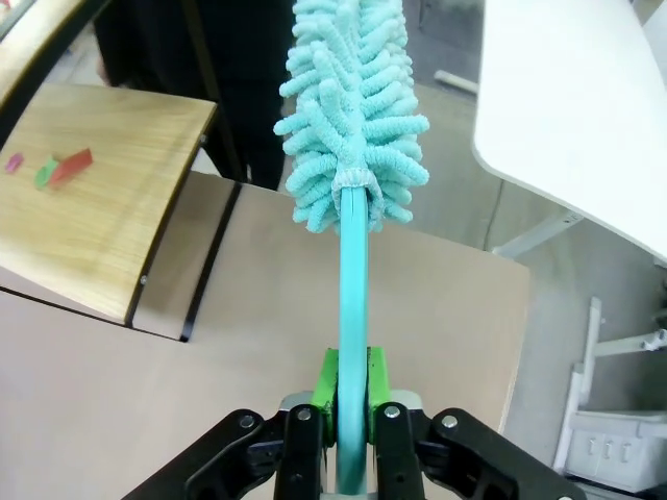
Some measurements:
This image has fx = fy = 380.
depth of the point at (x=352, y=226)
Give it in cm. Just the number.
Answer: 13.4
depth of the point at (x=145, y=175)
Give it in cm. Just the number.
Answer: 27.8
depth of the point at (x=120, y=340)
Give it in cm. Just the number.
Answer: 39.3
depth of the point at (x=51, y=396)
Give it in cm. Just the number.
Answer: 36.2
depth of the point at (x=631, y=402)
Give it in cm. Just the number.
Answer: 131.5
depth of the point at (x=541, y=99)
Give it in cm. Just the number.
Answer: 55.7
